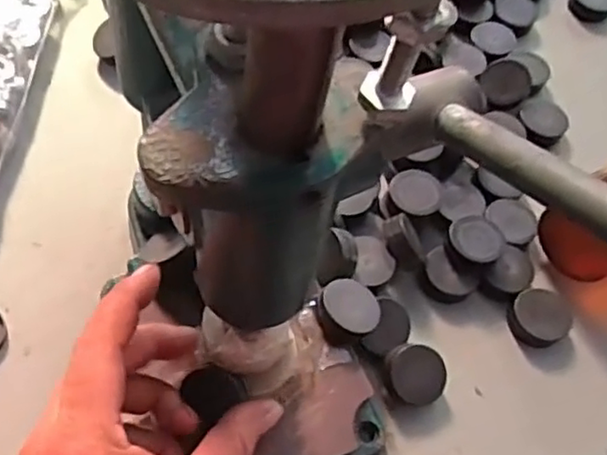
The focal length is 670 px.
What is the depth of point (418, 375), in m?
0.366
